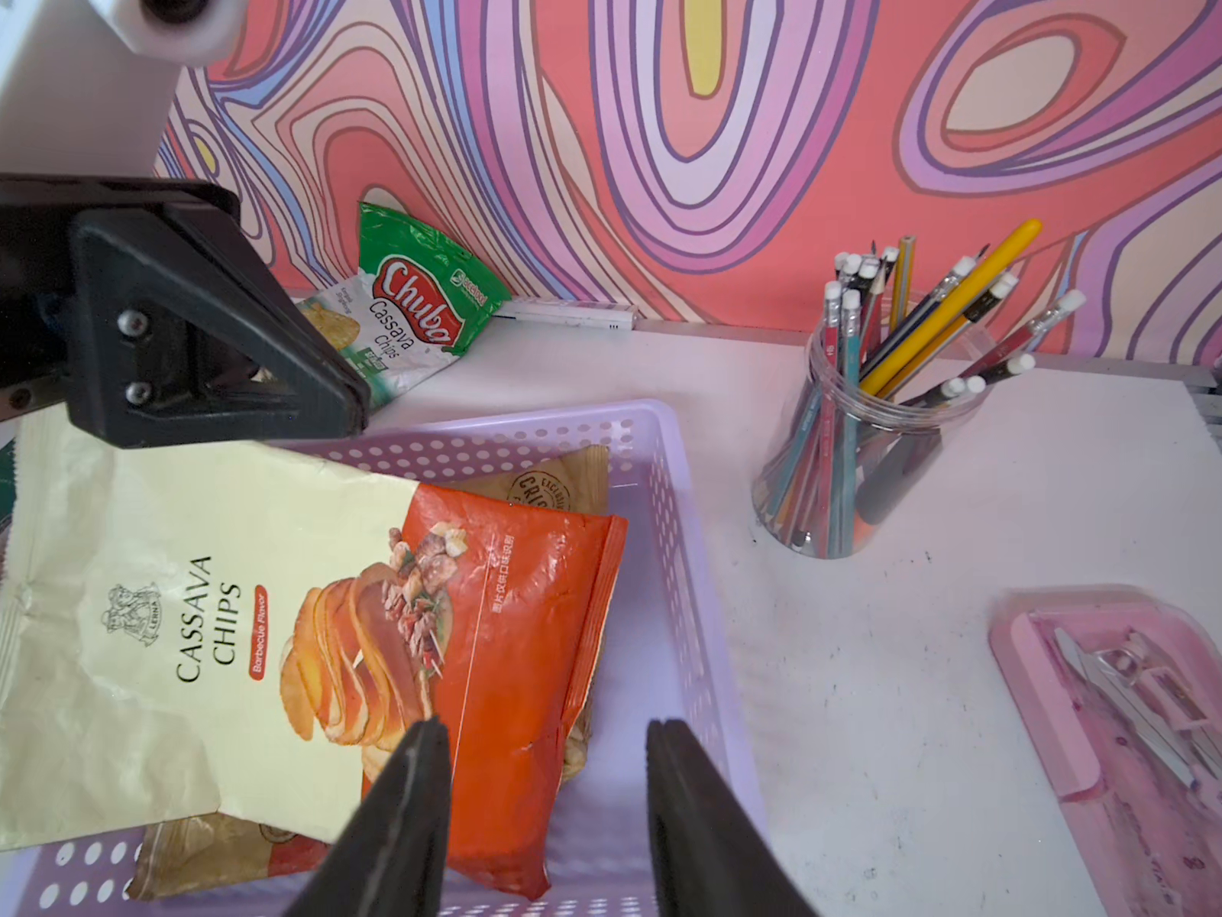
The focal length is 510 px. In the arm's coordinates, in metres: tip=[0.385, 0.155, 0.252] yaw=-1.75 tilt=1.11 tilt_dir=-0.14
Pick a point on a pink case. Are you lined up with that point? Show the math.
Pink case: at (1170, 864)
Where the gripper would land if it went straight down: (596, 835)
Error right in the picture ≈ 0.280 m
Error up in the picture ≈ -0.011 m
Picture right, in the arm's axes = (cos(yaw), sin(yaw)) = (cos(-1.75), sin(-1.75)) = (-0.178, -0.984)
Picture up, in the arm's axes = (-sin(yaw), cos(yaw)) = (0.984, -0.178)
Move = error right × picture right + error up × picture up = 0.280 × (-0.178, -0.984) + (-0.011) × (0.984, -0.178) = (-0.061, -0.274) m
New position = tip + move = (0.385, 0.155) + (-0.061, -0.274) = (0.324, -0.119) m
Length of the move = √((-0.061)² + (-0.274)²) = 0.281 m
Lined up (within 0.02 m)? 0.281 ≥ 0.02, so no
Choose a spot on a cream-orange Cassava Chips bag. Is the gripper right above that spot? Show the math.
Cream-orange Cassava Chips bag: at (253, 603)
Where the gripper would land if it went straight down: (596, 835)
Error right in the picture ≈ -0.160 m
Error up in the picture ≈ 0.080 m
Picture right, in the arm's axes = (cos(yaw), sin(yaw)) = (cos(-1.75), sin(-1.75)) = (-0.178, -0.984)
Picture up, in the arm's axes = (-sin(yaw), cos(yaw)) = (0.984, -0.178)
Move = error right × picture right + error up × picture up = -0.160 × (-0.178, -0.984) + 0.080 × (0.984, -0.178) = (0.107, 0.143) m
New position = tip + move = (0.385, 0.155) + (0.107, 0.143) = (0.492, 0.298) m
Length of the move = √(0.107² + 0.143²) = 0.179 m
Lined up (within 0.02 m)? 0.179 ≥ 0.02, so no
